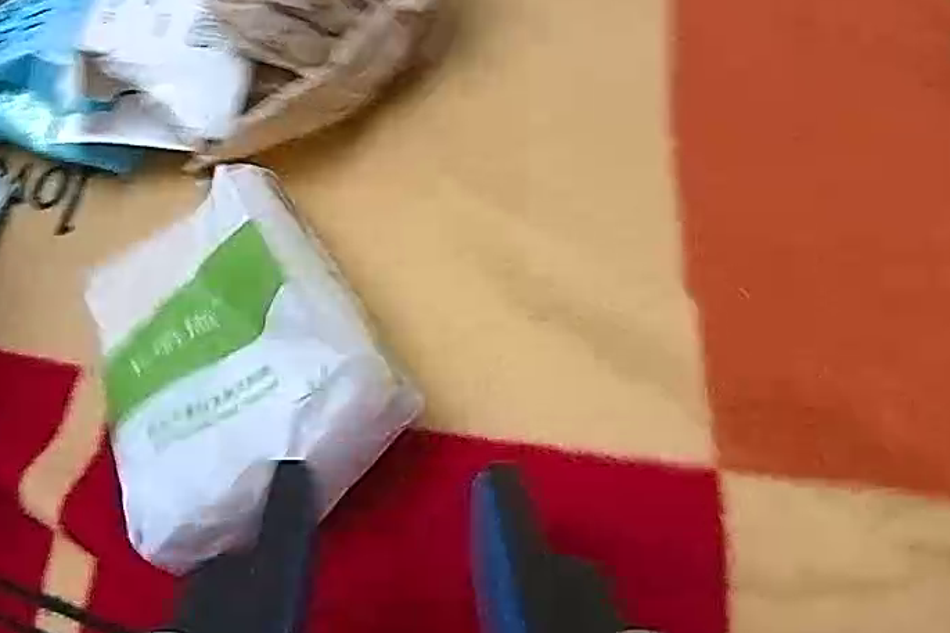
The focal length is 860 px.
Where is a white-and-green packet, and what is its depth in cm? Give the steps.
Position in the image: (234, 371)
Edges: (109, 443), (352, 291)
Span in pixels = √((352 − 109)² + (443 − 291)²) = 287 px
True span ≈ 5.5 cm
Depth = focal length × true span ÷ span in pixels = 860 × 5.5 ÷ 287 = 16.5 cm
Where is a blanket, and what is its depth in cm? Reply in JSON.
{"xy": [928, 122], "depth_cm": 15.9}
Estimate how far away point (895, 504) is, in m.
0.122
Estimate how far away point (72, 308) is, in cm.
20.8
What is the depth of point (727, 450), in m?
0.138
